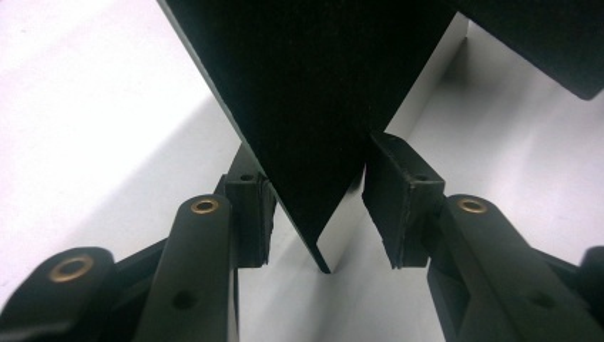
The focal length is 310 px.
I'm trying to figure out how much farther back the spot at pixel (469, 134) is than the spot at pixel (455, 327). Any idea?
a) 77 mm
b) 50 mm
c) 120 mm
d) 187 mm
a
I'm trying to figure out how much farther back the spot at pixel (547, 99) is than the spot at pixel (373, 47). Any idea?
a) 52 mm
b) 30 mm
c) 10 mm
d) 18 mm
a
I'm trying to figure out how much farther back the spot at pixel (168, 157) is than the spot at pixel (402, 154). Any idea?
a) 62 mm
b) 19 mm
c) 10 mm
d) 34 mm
a
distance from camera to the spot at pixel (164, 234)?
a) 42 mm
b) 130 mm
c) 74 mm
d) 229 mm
b
